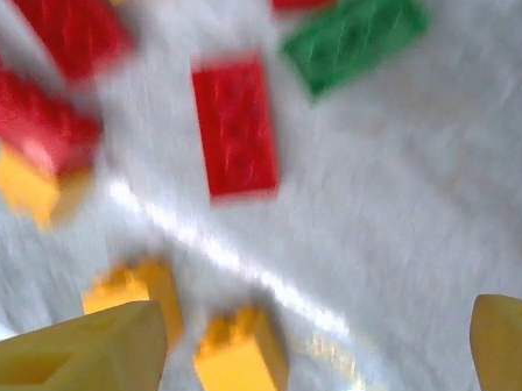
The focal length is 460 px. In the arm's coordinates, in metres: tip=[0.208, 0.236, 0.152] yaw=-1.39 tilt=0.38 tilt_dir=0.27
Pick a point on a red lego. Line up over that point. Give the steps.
Red lego: at (233, 128)
Going straight down, the gripper lands at: (326, 201)
Gap right in the picture ≈ -0.042 m
Gap up in the picture ≈ 0.038 m
Picture right, in the arm's axes = (cos(yaw), sin(yaw)) = (cos(-1.39), sin(-1.39)) = (0.180, -0.984)
Picture up, in the arm's axes = (-sin(yaw), cos(yaw)) = (0.984, 0.180)
Move = gap right · picture right + gap up · picture up = -0.042 · (0.180, -0.984) + 0.038 · (0.984, 0.180) = (0.030, 0.048) m
Goal = tip + move = (0.208, 0.236) + (0.030, 0.048) = (0.238, 0.284) m
Length of the move = √(0.030² + 0.048²) = 0.057 m
Lined up already (within 0.02 m)? 0.057 ≥ 0.02, so no
